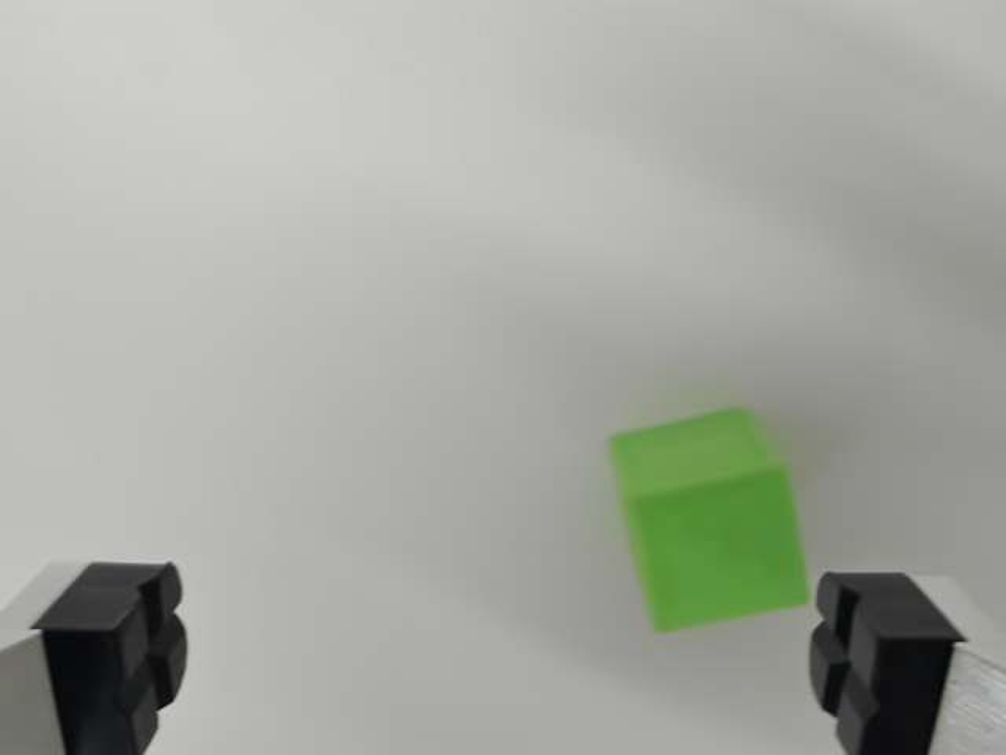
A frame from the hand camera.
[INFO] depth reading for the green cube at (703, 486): 25.0 centimetres
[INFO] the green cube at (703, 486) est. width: 5.2 centimetres
